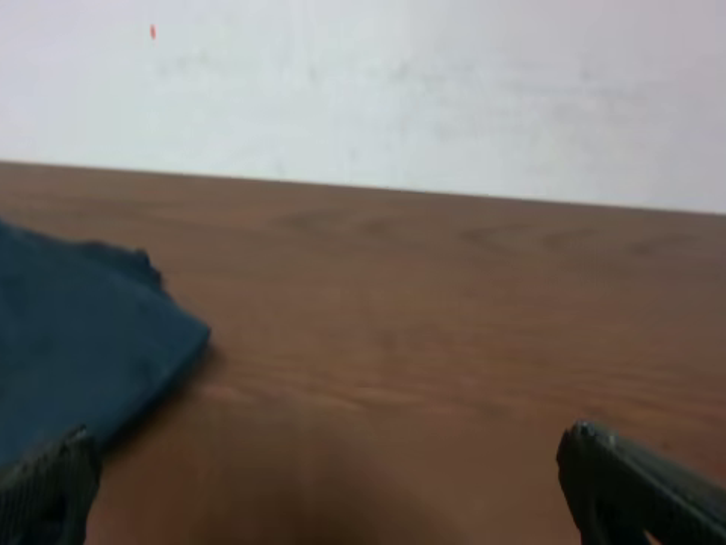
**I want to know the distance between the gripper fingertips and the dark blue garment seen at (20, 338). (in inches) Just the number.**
10.6

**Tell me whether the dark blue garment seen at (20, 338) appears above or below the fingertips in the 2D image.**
above

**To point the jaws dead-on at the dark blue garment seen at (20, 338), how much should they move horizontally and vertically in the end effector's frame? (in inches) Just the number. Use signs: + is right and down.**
[-7.3, 3.6]

